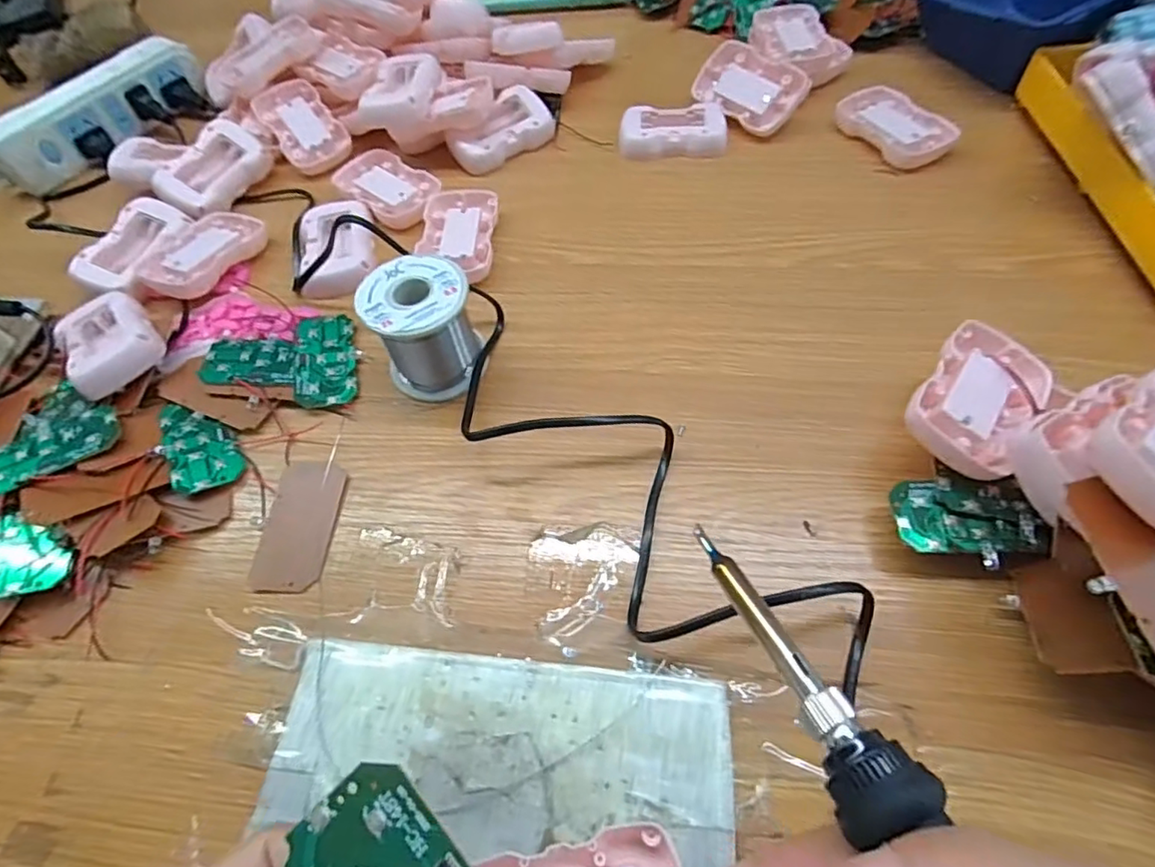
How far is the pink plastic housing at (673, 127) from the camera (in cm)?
47.7
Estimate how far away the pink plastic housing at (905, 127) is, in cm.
45.8
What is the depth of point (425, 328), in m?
0.322
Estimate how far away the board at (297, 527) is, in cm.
32.1
